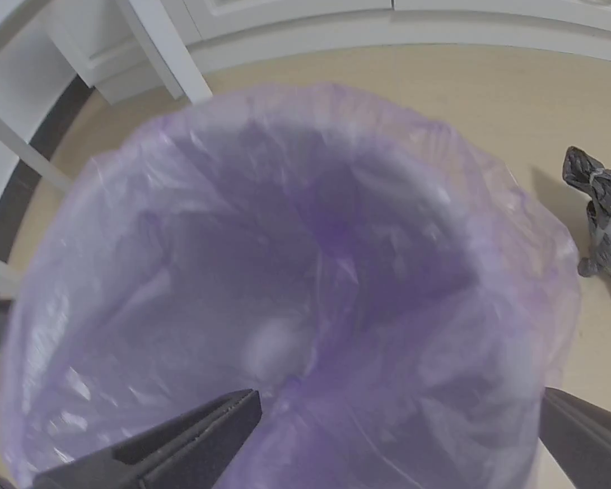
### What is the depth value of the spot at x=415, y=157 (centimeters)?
Measured from the camera, the spot at x=415, y=157 is 8.9 cm away.

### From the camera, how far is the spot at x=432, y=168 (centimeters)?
The camera is separated from the spot at x=432, y=168 by 8.6 cm.

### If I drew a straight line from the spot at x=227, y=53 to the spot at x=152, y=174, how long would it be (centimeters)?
The straight-line distance between the spot at x=227, y=53 and the spot at x=152, y=174 is 61.8 cm.

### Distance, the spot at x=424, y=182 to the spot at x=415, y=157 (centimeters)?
As the crow flies, the spot at x=424, y=182 to the spot at x=415, y=157 is 0.9 cm.

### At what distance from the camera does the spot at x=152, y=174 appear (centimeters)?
The distance between the lens and the spot at x=152, y=174 is 14.1 cm.

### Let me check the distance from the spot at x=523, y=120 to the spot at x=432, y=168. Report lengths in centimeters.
In the real scene, the spot at x=523, y=120 and the spot at x=432, y=168 are separated by 44.0 cm, point to point.

